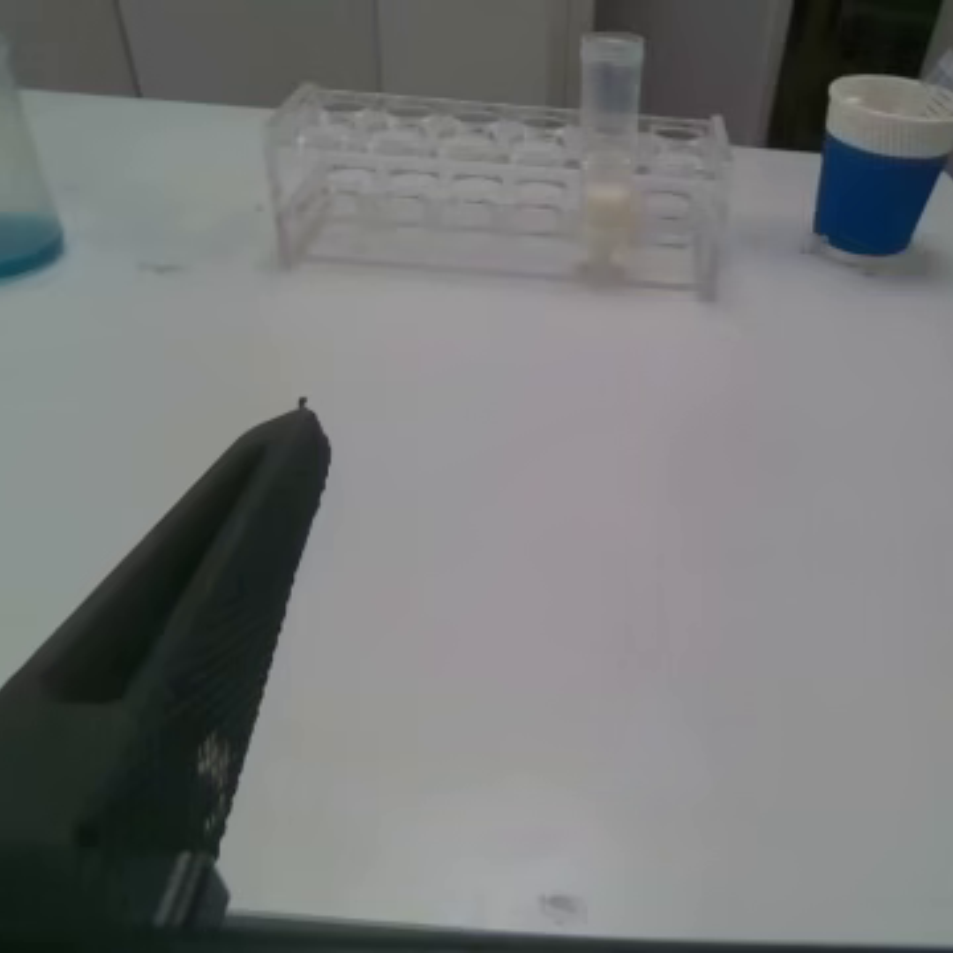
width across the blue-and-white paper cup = 0.063 m
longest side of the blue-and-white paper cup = 0.101 m
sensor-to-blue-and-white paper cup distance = 0.450 m
